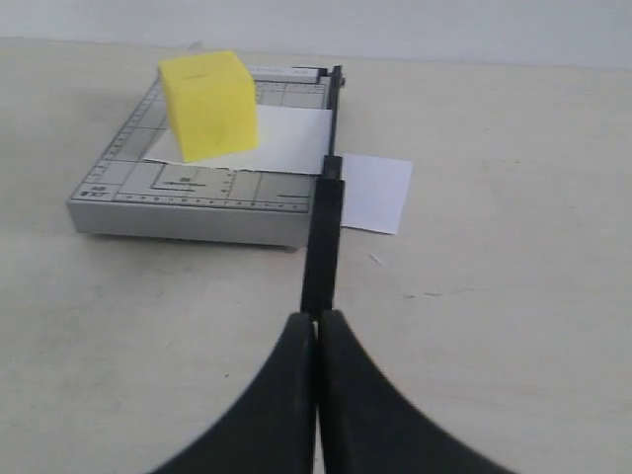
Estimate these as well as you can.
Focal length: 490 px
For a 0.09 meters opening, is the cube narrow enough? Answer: Yes.
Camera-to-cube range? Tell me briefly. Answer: Measured from the camera, the cube is 0.361 meters away.
